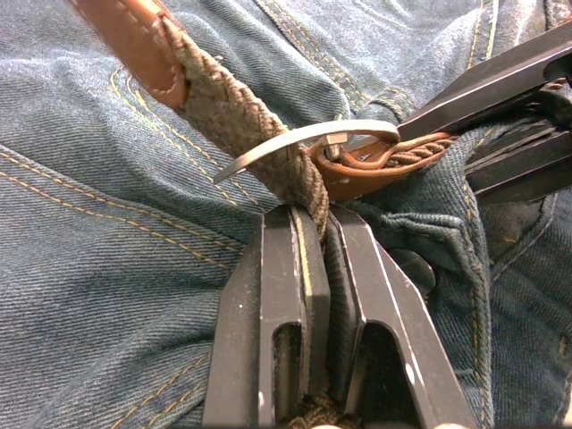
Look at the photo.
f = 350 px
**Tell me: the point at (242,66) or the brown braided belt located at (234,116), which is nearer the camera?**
The brown braided belt located at (234,116)

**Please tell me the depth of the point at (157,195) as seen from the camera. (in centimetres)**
Approx. 11.8 centimetres

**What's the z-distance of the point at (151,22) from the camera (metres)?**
Approx. 0.058 metres

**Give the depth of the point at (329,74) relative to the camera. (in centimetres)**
Approx. 17.7 centimetres

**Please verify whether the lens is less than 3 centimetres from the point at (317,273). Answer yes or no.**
No

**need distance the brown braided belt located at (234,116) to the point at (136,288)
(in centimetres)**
Approx. 6.5 centimetres

